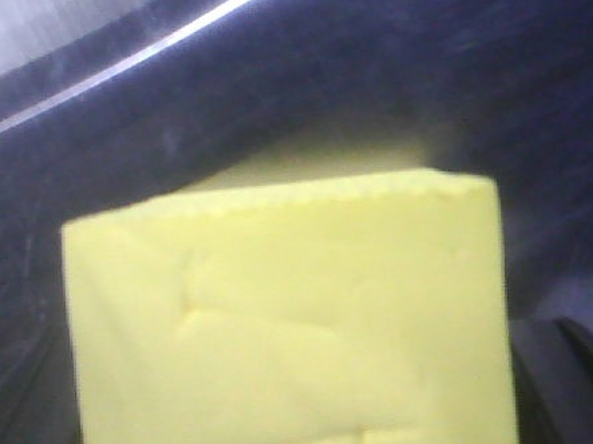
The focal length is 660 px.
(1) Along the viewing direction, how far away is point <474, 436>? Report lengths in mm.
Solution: Approximately 79 millimeters.
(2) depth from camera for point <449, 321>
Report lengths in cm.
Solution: Approximately 8.0 centimeters.
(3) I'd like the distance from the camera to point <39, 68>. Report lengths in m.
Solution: Approximately 0.143 meters.
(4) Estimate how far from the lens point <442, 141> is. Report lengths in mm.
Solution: Approximately 141 millimeters.
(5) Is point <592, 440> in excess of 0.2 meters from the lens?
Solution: No.
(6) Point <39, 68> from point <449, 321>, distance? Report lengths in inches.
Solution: Approximately 4.2 inches.
